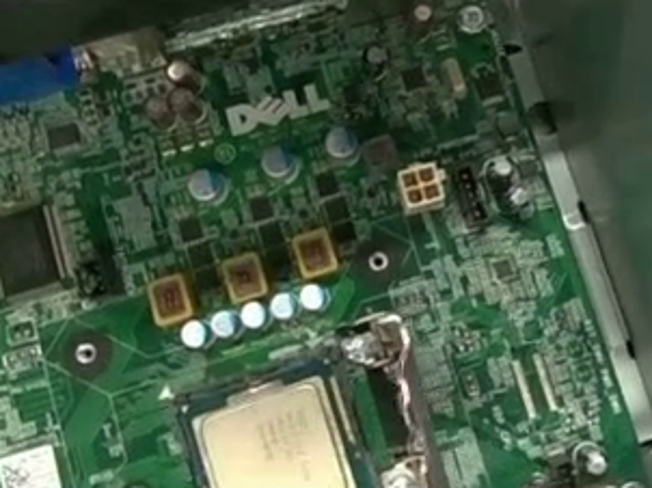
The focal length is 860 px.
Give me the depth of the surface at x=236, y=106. 0.229m.
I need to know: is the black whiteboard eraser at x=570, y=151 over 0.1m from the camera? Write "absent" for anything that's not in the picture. absent
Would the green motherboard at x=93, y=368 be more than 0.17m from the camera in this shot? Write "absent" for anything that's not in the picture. Yes.
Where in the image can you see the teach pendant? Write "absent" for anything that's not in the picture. absent
